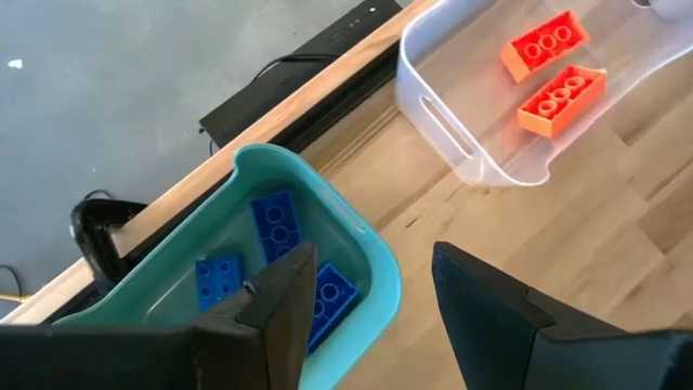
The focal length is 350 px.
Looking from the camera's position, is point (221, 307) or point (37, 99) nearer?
point (221, 307)

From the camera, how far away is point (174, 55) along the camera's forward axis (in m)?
1.172

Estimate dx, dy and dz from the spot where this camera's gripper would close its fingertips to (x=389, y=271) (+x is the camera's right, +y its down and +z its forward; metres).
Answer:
(0.017, 0.029, 0.122)

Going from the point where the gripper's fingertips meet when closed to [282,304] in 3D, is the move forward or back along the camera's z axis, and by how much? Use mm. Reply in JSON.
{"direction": "back", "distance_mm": 43}

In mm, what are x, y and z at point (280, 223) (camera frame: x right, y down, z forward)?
(-54, 20, 278)

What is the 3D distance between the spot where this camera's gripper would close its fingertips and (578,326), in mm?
58

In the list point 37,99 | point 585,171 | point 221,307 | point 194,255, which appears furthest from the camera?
point 37,99

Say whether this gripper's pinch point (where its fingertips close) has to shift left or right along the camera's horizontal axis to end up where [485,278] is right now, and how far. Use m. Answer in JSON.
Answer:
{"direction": "right", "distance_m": 0.021}

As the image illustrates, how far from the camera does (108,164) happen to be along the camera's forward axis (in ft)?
3.722

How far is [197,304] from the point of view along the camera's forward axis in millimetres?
282

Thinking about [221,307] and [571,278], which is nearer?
[221,307]

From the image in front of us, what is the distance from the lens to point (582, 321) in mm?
62

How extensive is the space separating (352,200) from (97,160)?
1.177 meters

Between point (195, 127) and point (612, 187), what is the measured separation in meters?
1.145

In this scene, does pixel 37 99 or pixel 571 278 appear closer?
pixel 571 278

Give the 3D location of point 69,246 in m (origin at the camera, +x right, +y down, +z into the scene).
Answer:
(-0.890, 0.154, 1.107)

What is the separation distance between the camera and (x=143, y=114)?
45.34 inches

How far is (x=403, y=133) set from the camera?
30.9 cm

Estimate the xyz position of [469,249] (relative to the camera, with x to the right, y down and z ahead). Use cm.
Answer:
(10.4, 4.4, 30.1)

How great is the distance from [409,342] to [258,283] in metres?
0.248

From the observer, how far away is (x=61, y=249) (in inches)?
43.49

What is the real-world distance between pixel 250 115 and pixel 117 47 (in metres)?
0.881

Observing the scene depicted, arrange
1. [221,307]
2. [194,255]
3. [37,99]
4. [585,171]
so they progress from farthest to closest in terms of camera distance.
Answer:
[37,99], [585,171], [194,255], [221,307]

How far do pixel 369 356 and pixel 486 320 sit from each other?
0.777ft

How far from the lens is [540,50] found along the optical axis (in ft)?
0.979

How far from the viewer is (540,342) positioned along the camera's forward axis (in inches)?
2.32

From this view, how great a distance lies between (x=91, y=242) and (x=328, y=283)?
0.176 meters
